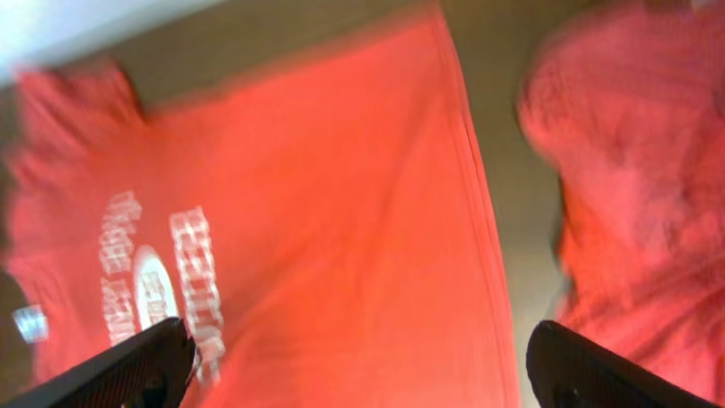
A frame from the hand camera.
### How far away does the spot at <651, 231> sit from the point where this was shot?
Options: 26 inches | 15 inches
15 inches

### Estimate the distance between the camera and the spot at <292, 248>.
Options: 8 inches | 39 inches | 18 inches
18 inches

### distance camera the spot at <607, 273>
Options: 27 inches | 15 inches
15 inches

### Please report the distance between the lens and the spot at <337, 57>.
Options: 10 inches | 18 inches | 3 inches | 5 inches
18 inches

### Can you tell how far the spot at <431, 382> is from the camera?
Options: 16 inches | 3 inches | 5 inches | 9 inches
16 inches

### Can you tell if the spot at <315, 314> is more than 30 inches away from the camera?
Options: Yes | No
No

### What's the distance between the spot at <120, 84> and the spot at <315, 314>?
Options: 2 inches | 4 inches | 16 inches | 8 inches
16 inches

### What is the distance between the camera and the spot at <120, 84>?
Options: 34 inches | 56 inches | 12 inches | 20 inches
20 inches

